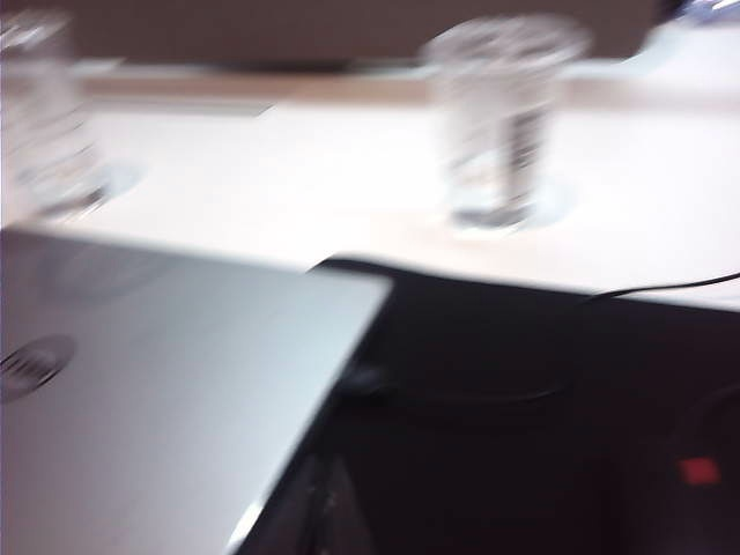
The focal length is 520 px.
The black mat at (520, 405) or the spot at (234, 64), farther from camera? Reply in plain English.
The spot at (234, 64), by depth.
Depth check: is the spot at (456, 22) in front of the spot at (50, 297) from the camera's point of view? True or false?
False.
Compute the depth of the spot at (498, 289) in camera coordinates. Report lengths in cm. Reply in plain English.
It's 32.2 cm away.
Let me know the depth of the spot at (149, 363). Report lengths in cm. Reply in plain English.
Somewhere near 27.5 cm.
